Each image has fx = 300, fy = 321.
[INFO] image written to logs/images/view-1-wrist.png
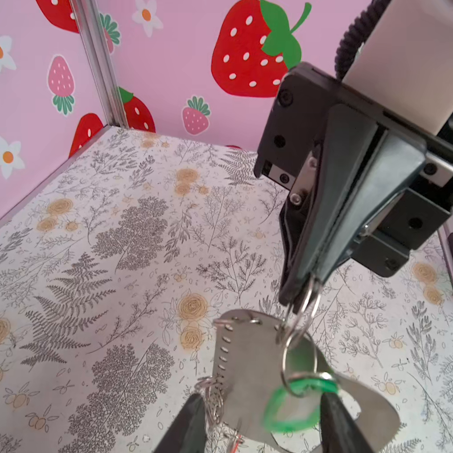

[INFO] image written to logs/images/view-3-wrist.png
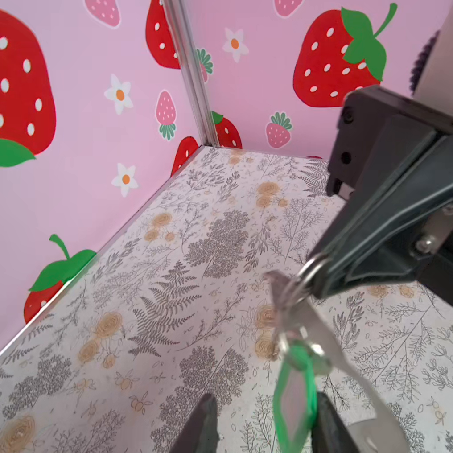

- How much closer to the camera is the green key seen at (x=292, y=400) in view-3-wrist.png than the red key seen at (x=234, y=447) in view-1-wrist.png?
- 7.7 in
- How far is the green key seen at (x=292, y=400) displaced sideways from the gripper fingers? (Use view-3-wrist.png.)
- 0.4 in to the right
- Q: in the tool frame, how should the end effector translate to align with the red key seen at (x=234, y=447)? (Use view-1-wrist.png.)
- 1.1 in to the left, then 8.5 in down
